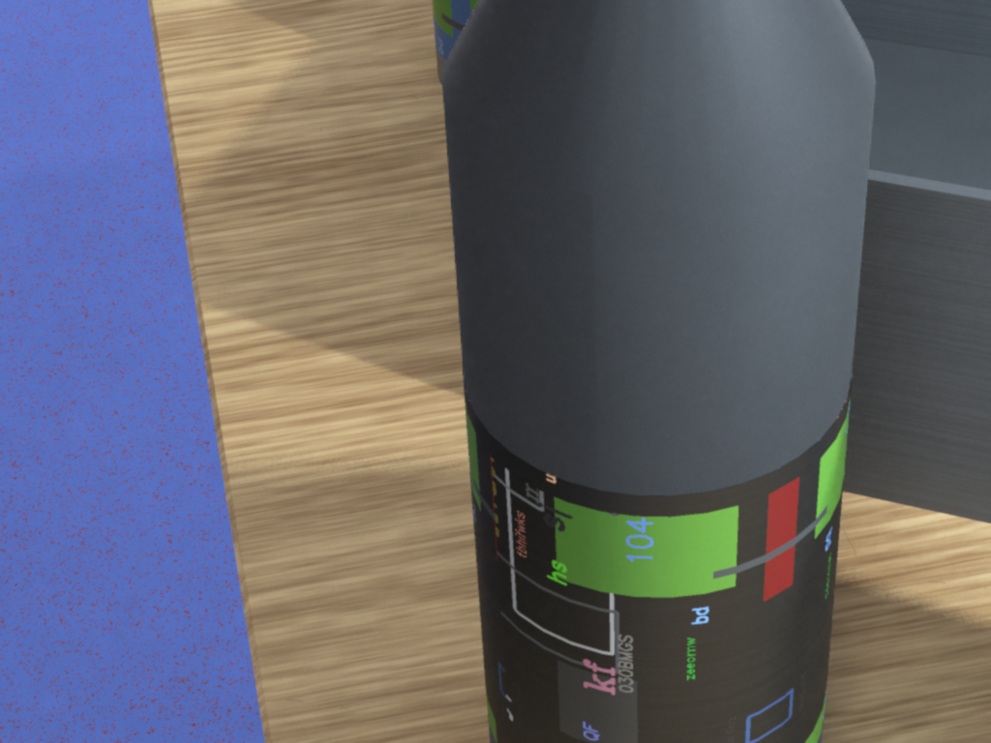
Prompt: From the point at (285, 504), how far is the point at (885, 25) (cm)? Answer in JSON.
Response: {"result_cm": 33.7}

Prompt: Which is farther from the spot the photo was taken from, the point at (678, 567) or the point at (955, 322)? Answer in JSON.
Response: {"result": "point at (955, 322)"}

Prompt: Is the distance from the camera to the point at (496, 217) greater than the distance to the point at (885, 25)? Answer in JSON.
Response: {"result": false}

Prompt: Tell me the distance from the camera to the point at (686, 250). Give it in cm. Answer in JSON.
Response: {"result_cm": 41.7}

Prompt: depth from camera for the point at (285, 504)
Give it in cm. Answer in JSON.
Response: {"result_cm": 68.6}

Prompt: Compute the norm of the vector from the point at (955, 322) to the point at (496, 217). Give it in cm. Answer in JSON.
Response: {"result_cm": 23.3}

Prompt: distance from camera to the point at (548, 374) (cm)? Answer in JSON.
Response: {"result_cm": 44.7}

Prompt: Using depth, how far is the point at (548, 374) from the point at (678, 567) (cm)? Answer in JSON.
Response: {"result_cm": 5.8}

